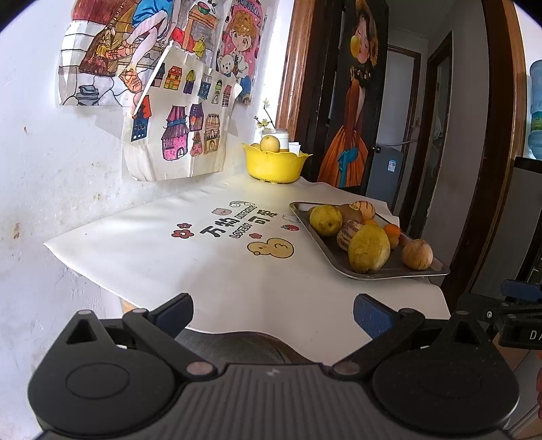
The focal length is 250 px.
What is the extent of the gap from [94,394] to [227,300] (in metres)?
0.184

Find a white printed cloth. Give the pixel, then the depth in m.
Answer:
[210,250], 0.306 m

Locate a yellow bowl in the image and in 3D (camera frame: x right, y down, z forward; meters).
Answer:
[274,166], at (0.002, -0.195, 0.692)

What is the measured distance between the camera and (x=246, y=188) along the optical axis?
64.1 centimetres

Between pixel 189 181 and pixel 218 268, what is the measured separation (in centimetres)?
34.1

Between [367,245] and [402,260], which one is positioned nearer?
[367,245]

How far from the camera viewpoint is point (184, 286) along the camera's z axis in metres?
0.230

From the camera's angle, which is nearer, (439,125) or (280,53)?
(280,53)

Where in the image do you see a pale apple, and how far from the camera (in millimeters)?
(270,143), 650 millimeters

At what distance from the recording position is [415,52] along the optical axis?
6.100 feet

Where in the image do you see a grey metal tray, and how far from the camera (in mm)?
(437, 269), 321 mm

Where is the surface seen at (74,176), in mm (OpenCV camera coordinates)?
(-277, -82, 261)

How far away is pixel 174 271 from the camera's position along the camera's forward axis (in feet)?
0.814

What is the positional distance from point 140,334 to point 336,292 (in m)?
0.222

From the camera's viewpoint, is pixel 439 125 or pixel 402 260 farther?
pixel 439 125

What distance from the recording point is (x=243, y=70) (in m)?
0.617

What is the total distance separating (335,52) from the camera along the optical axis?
0.926 m

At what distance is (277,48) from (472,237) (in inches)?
43.40

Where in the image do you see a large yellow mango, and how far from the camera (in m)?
(369,248), 0.288 m

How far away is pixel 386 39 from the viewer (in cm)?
126.2

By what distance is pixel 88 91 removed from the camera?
230 mm

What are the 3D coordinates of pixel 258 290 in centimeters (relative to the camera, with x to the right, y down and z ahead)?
(-1.5, 5.5, 24.5)
